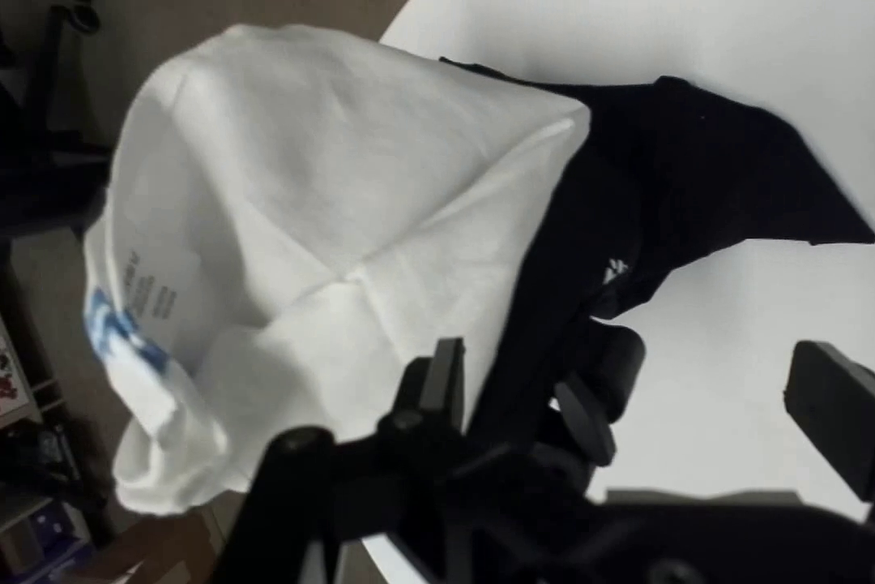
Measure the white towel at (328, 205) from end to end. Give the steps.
Physical span ~ 19.5 cm
Edge pixels: (232, 488), (383, 47)
Span in the image = sqrt((383 - 232)**2 + (488 - 47)**2) = 466 px
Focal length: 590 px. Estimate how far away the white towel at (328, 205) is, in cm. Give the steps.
Distance = focal length * physical span / span in the image = 590 * 19.5 / 466 = 24.7 cm
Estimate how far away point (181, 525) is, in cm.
205.4
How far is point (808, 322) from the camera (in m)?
0.435
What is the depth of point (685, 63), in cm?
40.8
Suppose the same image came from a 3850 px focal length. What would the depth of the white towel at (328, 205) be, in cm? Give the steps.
Distance = focal length * physical span / span in the image = 3850 * 19.5 / 466 = 161.1 cm
